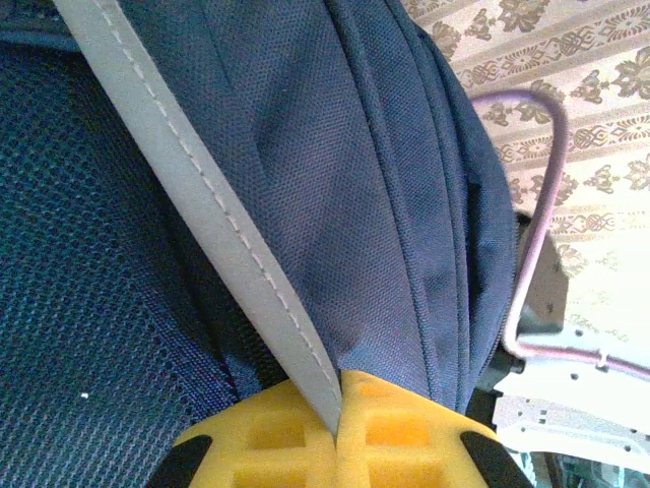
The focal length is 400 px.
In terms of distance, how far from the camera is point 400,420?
7.0 centimetres

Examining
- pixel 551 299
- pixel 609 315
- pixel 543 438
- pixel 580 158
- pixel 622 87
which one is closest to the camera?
pixel 551 299

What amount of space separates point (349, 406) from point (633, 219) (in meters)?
0.718

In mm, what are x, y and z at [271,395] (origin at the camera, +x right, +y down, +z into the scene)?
(-11, 30, 78)

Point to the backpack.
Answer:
[397,173]

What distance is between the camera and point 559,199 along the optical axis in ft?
2.181

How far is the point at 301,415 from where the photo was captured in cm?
7.0

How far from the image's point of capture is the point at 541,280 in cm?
22.5

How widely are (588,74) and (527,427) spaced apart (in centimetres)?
49.9

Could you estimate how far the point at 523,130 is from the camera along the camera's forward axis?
657 mm

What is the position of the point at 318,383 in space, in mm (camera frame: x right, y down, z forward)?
(-2, 24, 67)

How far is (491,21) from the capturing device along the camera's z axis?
62.3 cm

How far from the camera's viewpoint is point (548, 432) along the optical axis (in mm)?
447

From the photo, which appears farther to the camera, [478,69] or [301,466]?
[478,69]

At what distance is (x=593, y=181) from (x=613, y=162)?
0.128 ft

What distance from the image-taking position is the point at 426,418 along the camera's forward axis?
0.068 metres

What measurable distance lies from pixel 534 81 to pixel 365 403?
0.694 meters

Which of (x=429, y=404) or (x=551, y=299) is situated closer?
(x=429, y=404)
